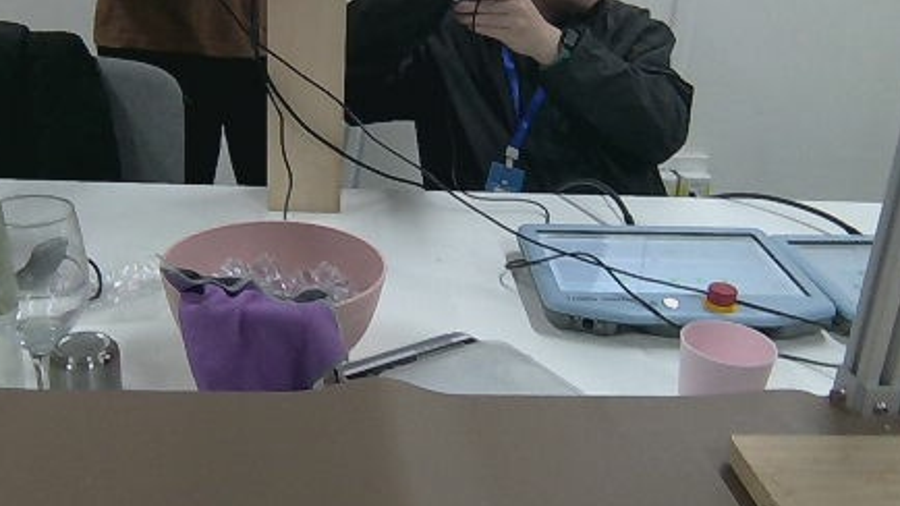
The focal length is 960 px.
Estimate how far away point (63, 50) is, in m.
1.335
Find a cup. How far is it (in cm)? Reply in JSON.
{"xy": [726, 357], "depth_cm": 81.3}
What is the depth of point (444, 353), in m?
0.829
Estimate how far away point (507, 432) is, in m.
0.606
